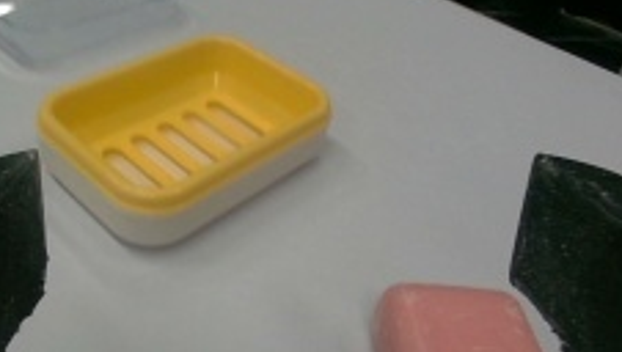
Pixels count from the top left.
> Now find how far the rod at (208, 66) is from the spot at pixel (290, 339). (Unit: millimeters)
not visible
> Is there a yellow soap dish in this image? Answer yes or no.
yes
